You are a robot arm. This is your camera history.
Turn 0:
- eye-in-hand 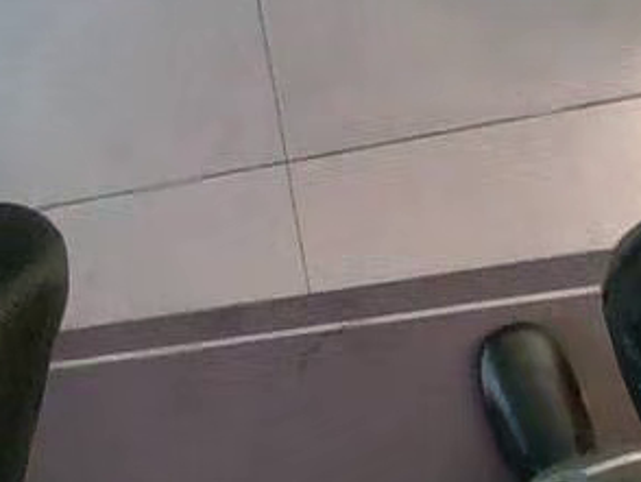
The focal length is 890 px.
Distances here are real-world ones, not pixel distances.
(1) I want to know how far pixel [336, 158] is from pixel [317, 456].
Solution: 231 mm
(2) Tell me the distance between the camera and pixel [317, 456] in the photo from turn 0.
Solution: 689 mm
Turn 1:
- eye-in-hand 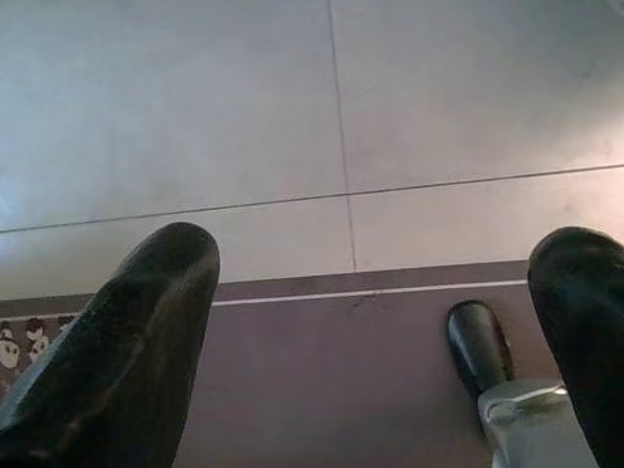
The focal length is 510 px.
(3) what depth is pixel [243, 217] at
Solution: 693 mm
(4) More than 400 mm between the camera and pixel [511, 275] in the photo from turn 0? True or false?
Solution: true
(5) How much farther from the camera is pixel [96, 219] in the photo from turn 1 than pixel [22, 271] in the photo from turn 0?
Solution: 644 mm
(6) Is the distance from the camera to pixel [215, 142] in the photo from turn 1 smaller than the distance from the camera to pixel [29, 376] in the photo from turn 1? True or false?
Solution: false
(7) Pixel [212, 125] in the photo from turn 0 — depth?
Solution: 682 mm
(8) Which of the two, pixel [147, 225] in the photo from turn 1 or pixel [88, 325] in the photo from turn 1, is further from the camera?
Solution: pixel [147, 225] in the photo from turn 1
